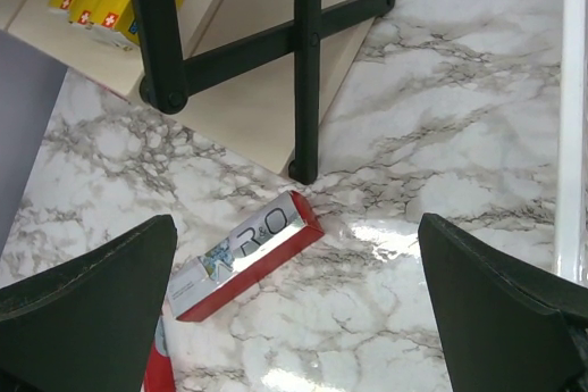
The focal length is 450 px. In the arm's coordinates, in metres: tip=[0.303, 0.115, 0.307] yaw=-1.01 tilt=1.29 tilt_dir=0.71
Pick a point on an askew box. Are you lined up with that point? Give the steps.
Askew box: at (285, 226)
Spot straight below the gripper: (462, 295)
Offset right in the image ≈ -0.154 m
Offset up in the image ≈ 0.072 m
Image right, in the arm's axes = (cos(yaw), sin(yaw)) = (cos(-1.01), sin(-1.01)) = (0.532, -0.847)
Image up, in the arm's axes = (-sin(yaw), cos(yaw)) = (0.847, 0.532)
Move = offset right × image right + offset up × image up = -0.154 × (0.532, -0.847) + 0.072 × (0.847, 0.532) = (-0.021, 0.169) m
Target = tip + move = (0.303, 0.115) + (-0.021, 0.169) = (0.282, 0.284) m
Distance to move = √((-0.021)² + 0.169²) = 0.170 m
Lined up (within 0.02 m)? 0.170 ≥ 0.02, so no
